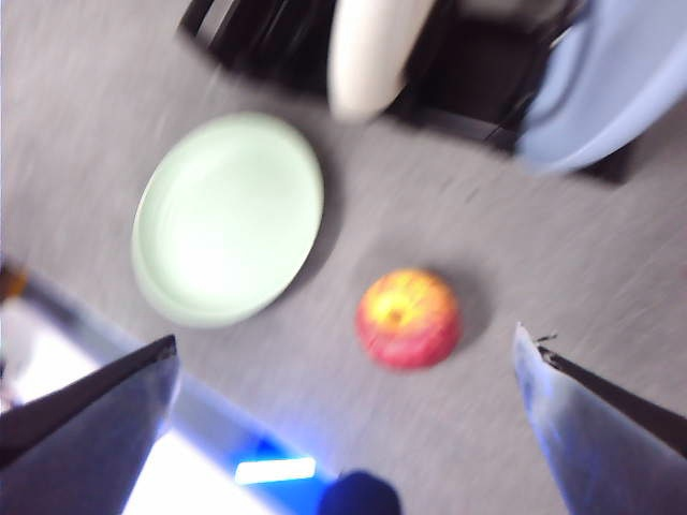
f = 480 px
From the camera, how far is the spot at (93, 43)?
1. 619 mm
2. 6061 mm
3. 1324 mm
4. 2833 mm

1. 619 mm

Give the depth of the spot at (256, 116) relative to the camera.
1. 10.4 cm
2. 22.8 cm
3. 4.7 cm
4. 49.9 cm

4. 49.9 cm

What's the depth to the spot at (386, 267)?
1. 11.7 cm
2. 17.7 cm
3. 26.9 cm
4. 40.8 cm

4. 40.8 cm

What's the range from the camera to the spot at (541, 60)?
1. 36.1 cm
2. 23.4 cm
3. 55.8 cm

1. 36.1 cm

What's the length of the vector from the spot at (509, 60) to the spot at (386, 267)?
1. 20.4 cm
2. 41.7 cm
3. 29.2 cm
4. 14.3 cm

1. 20.4 cm

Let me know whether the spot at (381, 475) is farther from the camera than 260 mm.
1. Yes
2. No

1. Yes

